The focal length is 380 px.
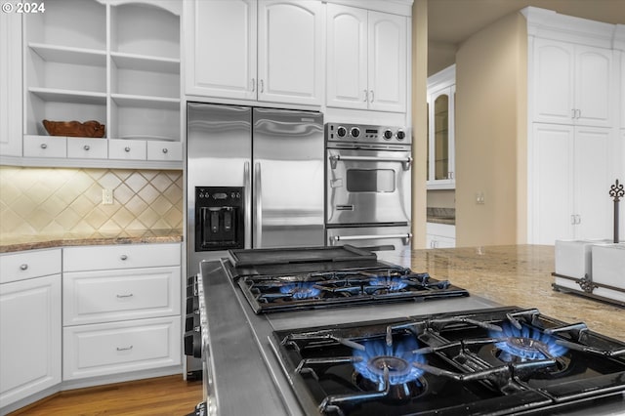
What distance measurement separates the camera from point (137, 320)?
7.79 feet

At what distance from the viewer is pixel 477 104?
3.95m

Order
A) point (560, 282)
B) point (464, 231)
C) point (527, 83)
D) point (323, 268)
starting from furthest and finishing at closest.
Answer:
point (464, 231) > point (527, 83) > point (323, 268) > point (560, 282)

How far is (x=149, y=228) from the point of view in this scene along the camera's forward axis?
114 inches

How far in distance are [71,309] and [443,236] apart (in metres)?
3.91

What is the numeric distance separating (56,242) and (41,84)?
3.89 ft

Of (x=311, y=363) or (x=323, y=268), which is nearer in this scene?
(x=311, y=363)

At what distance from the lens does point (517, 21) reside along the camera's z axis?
3.44 meters

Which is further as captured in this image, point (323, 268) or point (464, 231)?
point (464, 231)

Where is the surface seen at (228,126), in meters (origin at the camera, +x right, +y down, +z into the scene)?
(-0.53, -0.52, 2.41)

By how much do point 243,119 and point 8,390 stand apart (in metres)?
1.96

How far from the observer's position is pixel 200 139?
7.73 feet

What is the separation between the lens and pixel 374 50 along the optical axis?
2877mm

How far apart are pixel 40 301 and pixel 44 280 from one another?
4.5 inches

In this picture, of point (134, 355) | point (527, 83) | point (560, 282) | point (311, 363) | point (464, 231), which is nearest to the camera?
point (311, 363)

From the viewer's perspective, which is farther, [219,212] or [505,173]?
[505,173]

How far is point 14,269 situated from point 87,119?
1235mm

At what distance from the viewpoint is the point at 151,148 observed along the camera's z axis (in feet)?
8.57

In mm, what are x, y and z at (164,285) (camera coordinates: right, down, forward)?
(-943, 495, 2430)

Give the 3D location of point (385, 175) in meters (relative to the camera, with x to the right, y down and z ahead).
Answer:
(0.54, -0.24, 2.84)

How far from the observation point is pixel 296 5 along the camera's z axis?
8.71 ft

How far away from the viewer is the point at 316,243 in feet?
8.56

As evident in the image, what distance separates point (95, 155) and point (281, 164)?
1.22m
